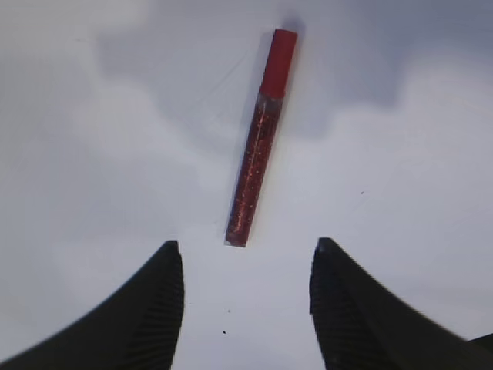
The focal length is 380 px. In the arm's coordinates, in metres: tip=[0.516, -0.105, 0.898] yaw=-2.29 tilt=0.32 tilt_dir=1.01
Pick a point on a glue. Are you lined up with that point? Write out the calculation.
Glue: pixel (258, 147)
Where the gripper would land: (299, 133)
Error right in the image ≈ -0.021 m
Error up in the image ≈ -0.006 m
Image right, in the arm's axes = (cos(yaw), sin(yaw)) = (cos(-2.29), sin(-2.29)) = (-0.659, -0.752)
Image up, in the arm's axes = (-sin(yaw), cos(yaw)) = (0.752, -0.659)
Move = error right × image right + error up × image up = -0.021 × (-0.659, -0.752) + (-0.006) × (0.752, -0.659) = (0.009, 0.020) m
Target = tip + move = (0.516, -0.105) + (0.009, 0.020) = (0.525, -0.085) m
Distance to move = √(0.009² + 0.020²) = 0.022 m
Lined up (within 0.02 m)? 0.022 ≥ 0.02, so no
